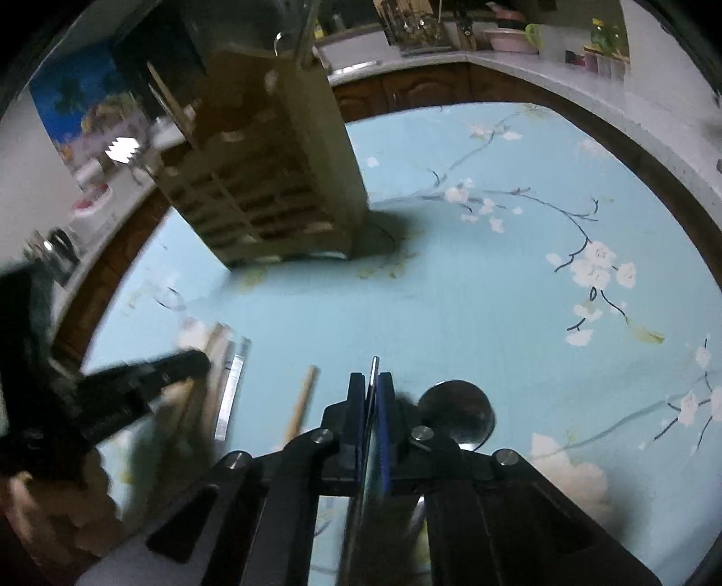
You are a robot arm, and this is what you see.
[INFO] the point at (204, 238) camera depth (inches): 8.6
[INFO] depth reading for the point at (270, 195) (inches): 6.6
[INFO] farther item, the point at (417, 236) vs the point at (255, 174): point at (417, 236)
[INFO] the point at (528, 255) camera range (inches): 6.1
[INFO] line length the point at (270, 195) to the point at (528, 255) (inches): 6.8
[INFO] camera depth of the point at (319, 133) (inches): 5.6
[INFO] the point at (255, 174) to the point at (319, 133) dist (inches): 1.9
